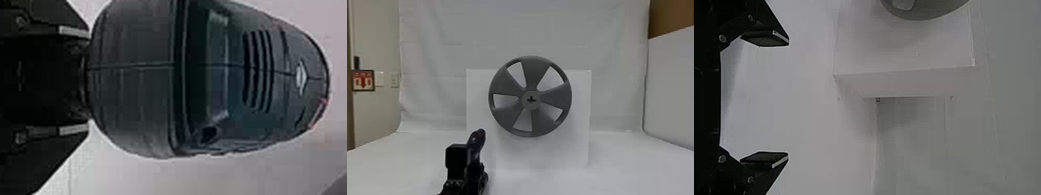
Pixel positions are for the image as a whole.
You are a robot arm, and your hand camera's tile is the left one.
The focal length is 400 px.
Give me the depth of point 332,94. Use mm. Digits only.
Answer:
285
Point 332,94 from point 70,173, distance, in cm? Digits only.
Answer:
21.6
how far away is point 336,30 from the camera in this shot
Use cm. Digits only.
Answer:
28.2
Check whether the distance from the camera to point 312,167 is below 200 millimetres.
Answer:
no
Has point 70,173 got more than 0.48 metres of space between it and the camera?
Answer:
no
